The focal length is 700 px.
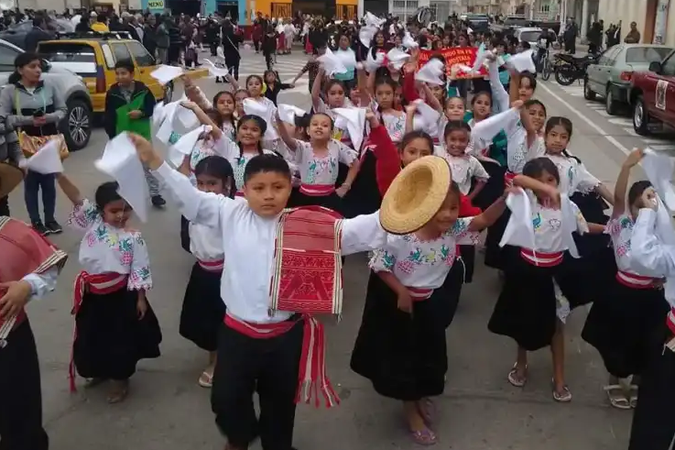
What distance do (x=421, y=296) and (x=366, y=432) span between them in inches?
31.8

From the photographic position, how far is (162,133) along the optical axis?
5.77 meters

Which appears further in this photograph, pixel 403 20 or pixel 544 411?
pixel 403 20

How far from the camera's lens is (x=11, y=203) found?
7866mm

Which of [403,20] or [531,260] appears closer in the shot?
[531,260]

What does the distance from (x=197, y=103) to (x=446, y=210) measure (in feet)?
8.72

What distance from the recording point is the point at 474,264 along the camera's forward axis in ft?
19.4

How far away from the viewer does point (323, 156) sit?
5146 mm

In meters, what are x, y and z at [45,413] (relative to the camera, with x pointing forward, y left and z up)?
(3.78, 1.54, -1.00)

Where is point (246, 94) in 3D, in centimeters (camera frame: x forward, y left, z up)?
(680, 88, 126)

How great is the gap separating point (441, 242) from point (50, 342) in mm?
2747

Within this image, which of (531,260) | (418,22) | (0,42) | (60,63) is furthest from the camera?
(418,22)

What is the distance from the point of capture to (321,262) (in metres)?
2.82

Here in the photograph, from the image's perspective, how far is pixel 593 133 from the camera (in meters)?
12.2

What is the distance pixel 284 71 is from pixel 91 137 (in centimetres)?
1265

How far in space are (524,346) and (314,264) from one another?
1654mm

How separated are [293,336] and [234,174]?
2.21 m

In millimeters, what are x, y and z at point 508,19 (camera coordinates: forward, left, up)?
(39597, -9808, 11748)

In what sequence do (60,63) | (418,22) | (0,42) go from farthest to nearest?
1. (418,22)
2. (60,63)
3. (0,42)

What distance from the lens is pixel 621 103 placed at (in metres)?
13.9

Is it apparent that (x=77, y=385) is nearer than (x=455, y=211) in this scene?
No

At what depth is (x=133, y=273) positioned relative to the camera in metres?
3.72

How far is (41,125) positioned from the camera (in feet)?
19.9
